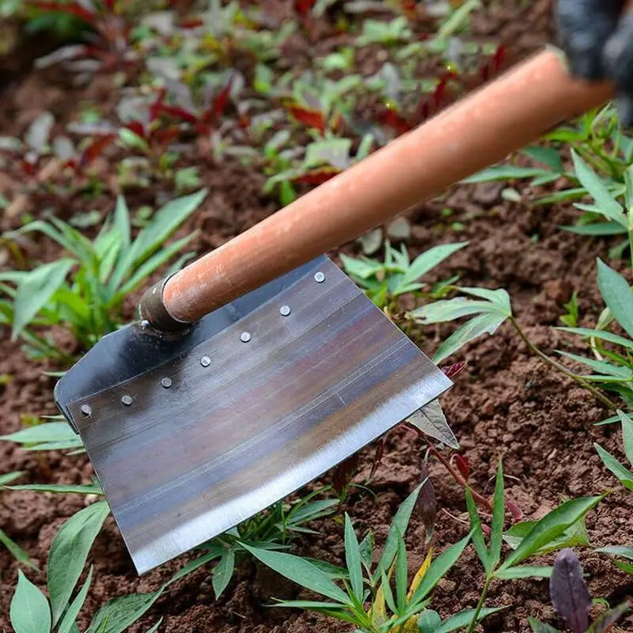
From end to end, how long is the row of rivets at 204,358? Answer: 6.7 inches
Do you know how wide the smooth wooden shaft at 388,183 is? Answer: 1.2 inches
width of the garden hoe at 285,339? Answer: 7.2 inches
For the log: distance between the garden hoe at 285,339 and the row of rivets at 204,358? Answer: 2.1 inches
